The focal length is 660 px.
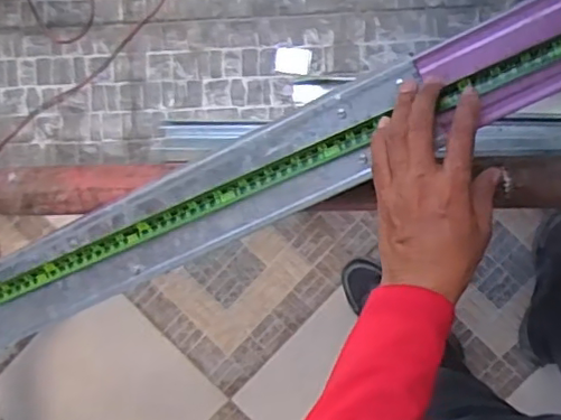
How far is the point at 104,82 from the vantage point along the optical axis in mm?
1532

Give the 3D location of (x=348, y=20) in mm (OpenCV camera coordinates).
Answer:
(146, -395, 1353)

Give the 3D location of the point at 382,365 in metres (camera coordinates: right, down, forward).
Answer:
(0.067, 0.100, 0.420)

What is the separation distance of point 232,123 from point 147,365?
1.882 ft

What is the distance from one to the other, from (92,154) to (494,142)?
886mm

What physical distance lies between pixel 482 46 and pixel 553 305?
2.694 ft

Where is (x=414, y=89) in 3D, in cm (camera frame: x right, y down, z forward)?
(10.5, -9.4, 49.8)

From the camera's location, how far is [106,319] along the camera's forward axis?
153.5cm

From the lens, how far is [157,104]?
1498 millimetres

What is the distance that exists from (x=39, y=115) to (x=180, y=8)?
0.404 m

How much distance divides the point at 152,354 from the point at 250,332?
22.7 centimetres

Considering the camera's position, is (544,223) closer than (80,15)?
Yes

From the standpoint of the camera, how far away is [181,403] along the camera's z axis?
1565 millimetres

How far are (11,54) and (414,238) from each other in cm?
136.0

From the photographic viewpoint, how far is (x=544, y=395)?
121.0 cm

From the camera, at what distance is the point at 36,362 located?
5.394 feet

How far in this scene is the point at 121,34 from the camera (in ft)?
4.966

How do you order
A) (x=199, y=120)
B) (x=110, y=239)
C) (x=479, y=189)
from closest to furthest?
(x=479, y=189) < (x=110, y=239) < (x=199, y=120)

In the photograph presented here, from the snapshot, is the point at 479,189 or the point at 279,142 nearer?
the point at 479,189

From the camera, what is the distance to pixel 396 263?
0.475m

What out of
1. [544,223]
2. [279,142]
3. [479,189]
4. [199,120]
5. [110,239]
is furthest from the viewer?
[199,120]

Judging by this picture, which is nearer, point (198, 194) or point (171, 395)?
point (198, 194)

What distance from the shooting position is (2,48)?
1.588 m
